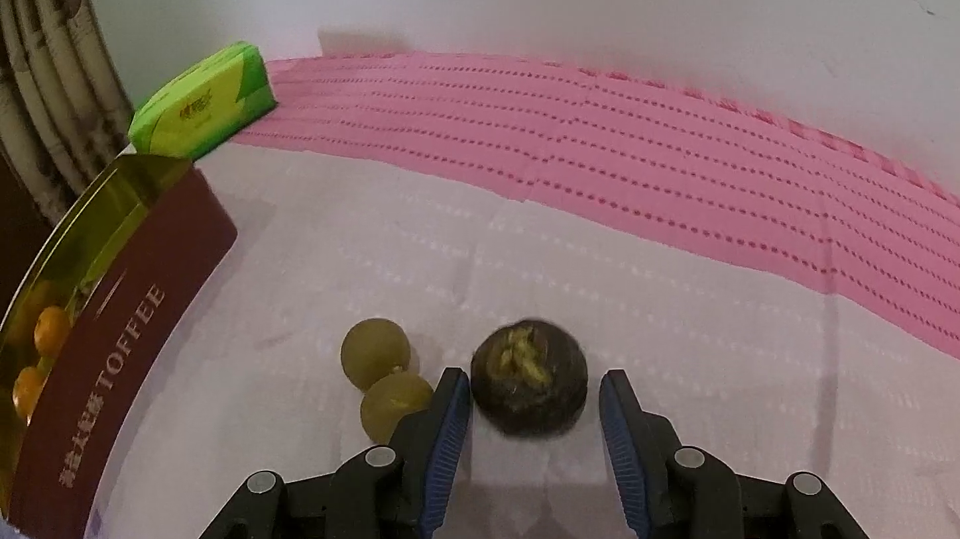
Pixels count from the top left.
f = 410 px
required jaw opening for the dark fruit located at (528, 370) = 3.4 centimeters
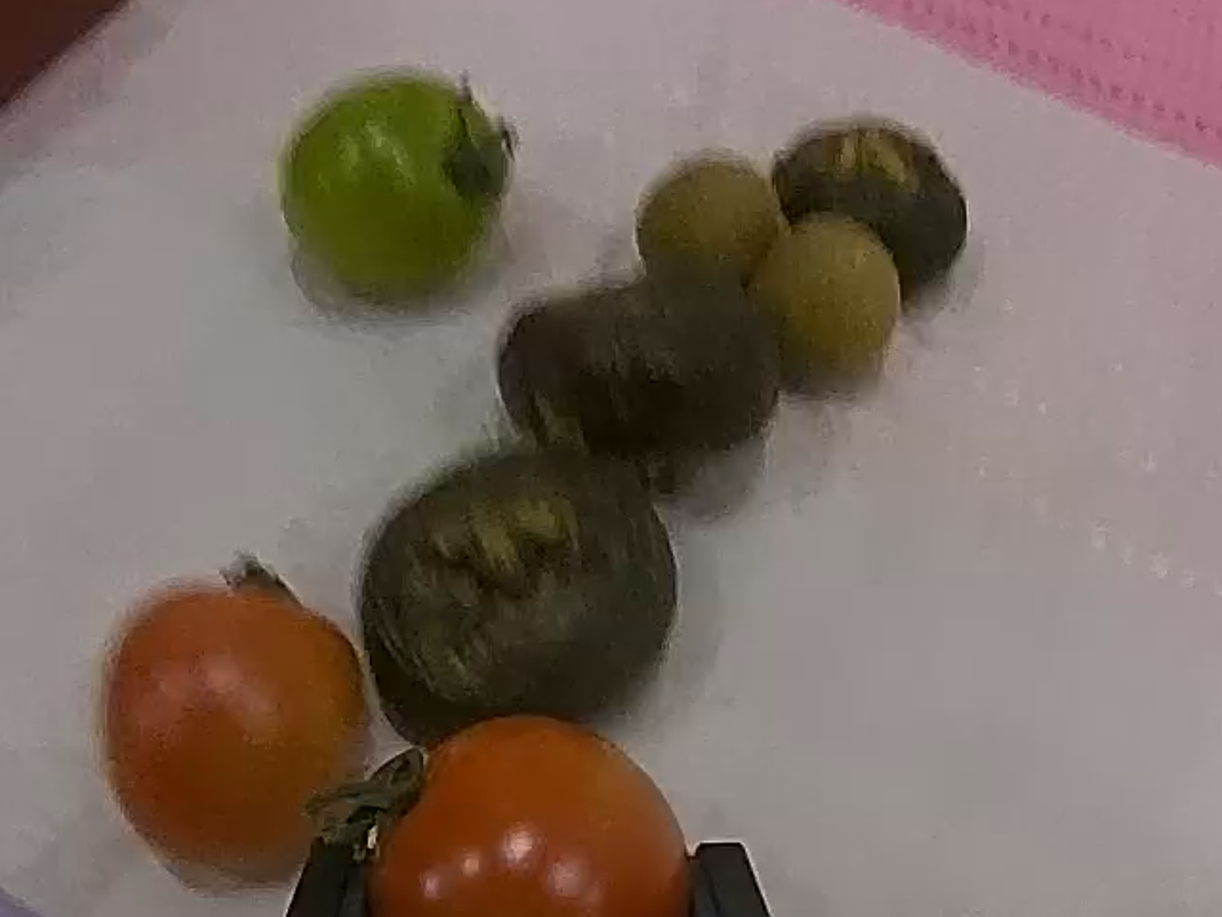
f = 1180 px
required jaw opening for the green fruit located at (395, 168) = 3.7 centimeters
